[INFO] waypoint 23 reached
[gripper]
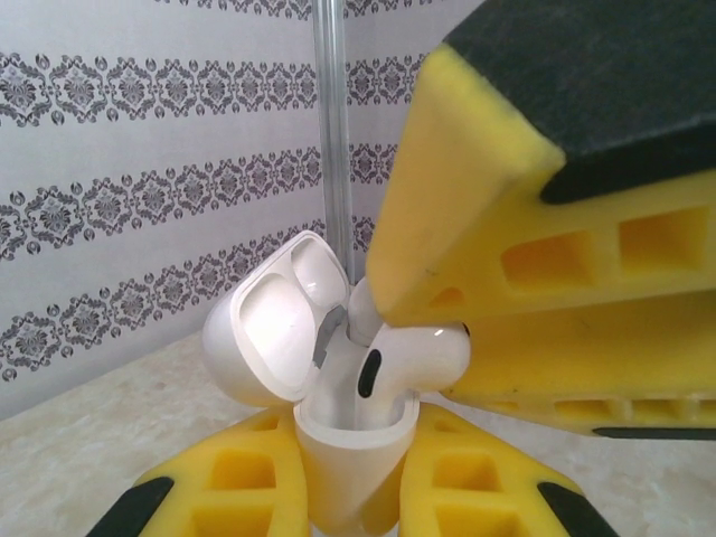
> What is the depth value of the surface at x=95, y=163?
~51.9 centimetres
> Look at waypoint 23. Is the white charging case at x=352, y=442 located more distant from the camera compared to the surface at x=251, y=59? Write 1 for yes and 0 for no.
0
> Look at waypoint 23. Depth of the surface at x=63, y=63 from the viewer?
~47.5 centimetres
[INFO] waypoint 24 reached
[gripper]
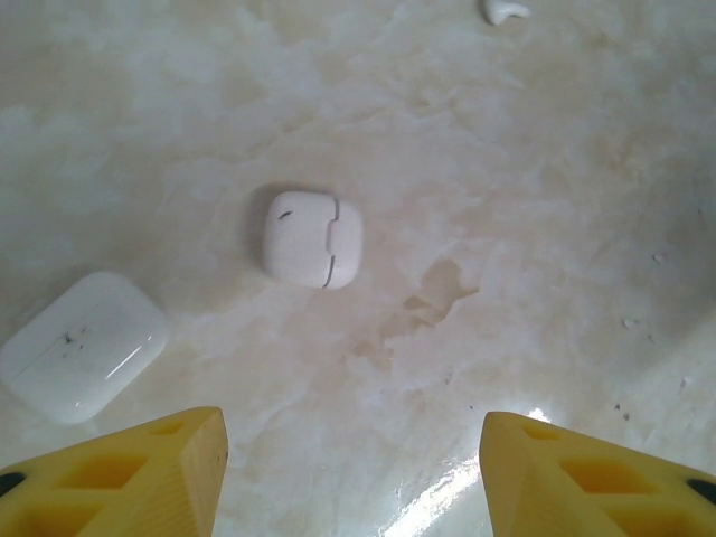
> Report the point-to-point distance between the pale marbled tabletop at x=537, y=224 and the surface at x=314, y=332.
~14.8 centimetres
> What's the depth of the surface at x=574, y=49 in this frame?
~29.1 centimetres
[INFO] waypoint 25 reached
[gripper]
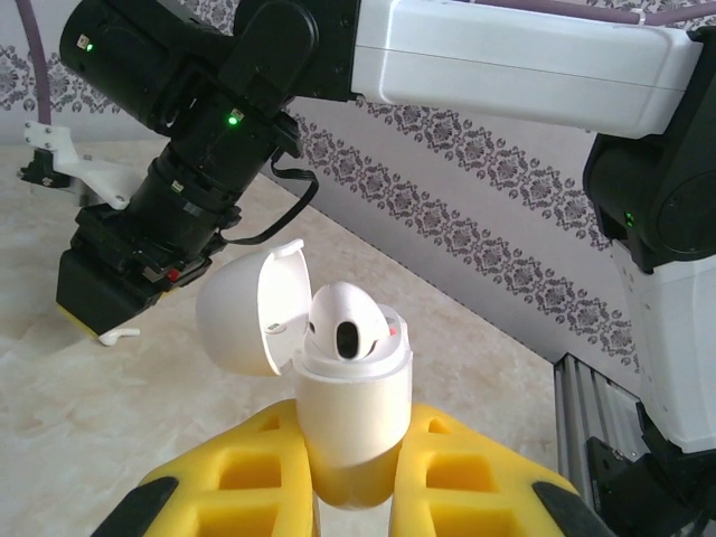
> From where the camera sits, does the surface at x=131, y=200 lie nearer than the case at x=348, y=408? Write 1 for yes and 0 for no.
0
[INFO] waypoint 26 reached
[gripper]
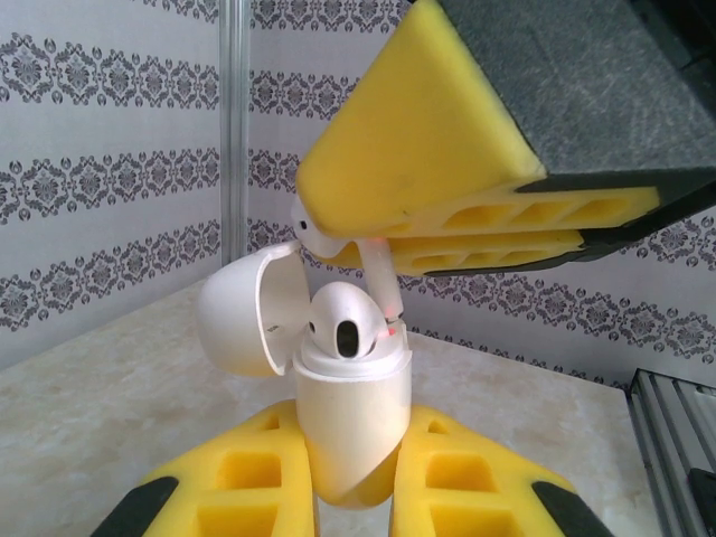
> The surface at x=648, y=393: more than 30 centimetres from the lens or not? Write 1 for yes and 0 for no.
1
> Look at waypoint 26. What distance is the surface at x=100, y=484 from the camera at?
~38.3 centimetres
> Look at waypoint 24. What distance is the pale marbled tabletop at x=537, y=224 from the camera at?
~26.2 centimetres
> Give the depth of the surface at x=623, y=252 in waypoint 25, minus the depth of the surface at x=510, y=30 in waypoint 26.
24.5 centimetres
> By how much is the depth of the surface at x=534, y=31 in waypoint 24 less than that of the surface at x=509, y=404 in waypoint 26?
26.4 centimetres
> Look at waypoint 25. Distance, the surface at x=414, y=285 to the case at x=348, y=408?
~61.6 centimetres
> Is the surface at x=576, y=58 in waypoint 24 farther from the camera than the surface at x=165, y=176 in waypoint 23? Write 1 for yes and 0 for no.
0
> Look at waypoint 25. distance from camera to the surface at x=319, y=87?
~23.7 centimetres
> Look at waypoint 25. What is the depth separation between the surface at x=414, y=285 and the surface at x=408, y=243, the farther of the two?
~10.6 centimetres
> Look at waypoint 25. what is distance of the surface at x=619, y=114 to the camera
~24.2 centimetres
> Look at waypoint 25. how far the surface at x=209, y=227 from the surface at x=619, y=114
~25.3 centimetres
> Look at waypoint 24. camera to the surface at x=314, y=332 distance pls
~21.8 centimetres
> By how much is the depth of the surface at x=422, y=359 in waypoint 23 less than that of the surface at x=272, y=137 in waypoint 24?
15.9 centimetres
